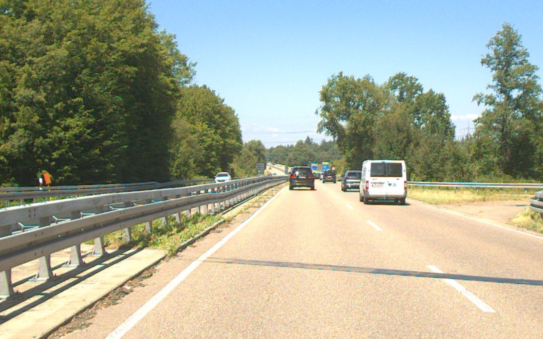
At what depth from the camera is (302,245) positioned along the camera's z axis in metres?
16.1

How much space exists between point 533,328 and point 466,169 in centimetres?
6707

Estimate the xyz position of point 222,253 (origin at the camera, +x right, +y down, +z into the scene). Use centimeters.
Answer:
(-86, 143, 1452)

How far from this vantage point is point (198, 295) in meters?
9.67

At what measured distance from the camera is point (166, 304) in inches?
359

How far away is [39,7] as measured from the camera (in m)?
60.3

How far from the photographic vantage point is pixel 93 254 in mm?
13310

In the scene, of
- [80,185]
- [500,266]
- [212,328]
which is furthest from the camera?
[80,185]

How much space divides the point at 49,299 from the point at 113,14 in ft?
194

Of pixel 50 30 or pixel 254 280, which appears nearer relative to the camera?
pixel 254 280

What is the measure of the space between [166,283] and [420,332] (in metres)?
4.11

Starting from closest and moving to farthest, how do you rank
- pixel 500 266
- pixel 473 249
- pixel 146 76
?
pixel 500 266, pixel 473 249, pixel 146 76

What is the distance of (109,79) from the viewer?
202 ft

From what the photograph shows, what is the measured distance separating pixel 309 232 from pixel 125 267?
8656 mm

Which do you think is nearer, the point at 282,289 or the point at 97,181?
the point at 282,289

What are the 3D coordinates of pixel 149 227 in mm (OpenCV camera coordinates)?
(-2497, 1135, 16840)

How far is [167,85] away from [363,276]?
67946 mm

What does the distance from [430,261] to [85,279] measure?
5.64 metres

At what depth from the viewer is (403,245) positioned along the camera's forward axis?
1614cm

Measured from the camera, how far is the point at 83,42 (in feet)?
200

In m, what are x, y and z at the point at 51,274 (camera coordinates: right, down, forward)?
(-2.70, 1.23, 10.15)

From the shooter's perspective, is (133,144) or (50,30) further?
(133,144)

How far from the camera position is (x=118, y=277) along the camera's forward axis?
1064 cm
